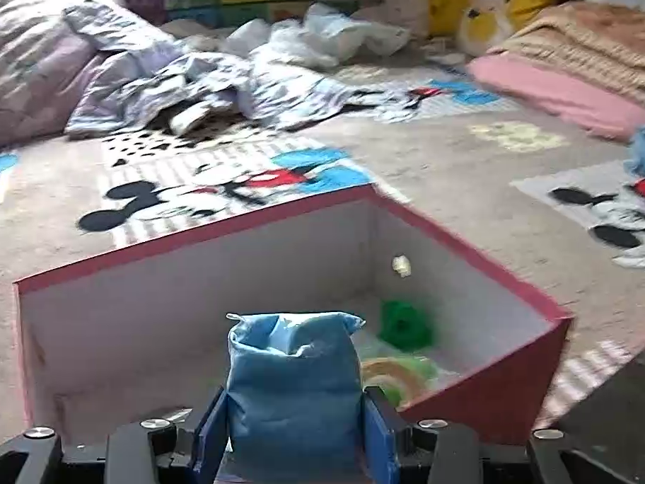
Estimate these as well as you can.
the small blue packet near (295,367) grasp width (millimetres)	38
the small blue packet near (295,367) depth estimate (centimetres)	14.9
